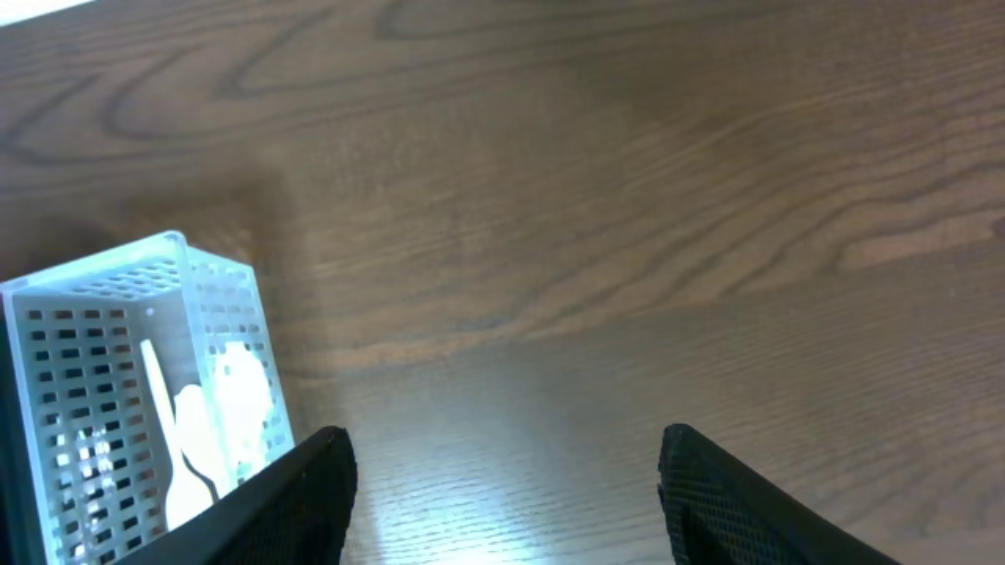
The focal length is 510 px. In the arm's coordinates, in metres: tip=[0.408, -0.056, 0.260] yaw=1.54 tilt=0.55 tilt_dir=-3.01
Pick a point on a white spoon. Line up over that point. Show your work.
White spoon: pixel (190, 499)
Going straight down, the gripper lands at: (537, 371)
Gap right in the picture ≈ -0.253 m
Gap up in the picture ≈ -0.097 m
Picture right, in the arm's axes = (cos(yaw), sin(yaw)) = (cos(1.54), sin(1.54)) = (0.031, 1.000)
Picture up, in the arm's axes = (-sin(yaw), cos(yaw)) = (-1.000, 0.031)
Move = gap right × picture right + gap up × picture up = -0.253 × (0.031, 1.000) + (-0.097) × (-1.000, 0.031) = (0.089, -0.256) m
Goal = tip + move = (0.408, -0.056) + (0.089, -0.256) = (0.497, -0.312) m
Length of the move = √(0.089² + (-0.256)²) = 0.271 m
Already lined up (within 0.02 m)? 0.271 ≥ 0.02, so no
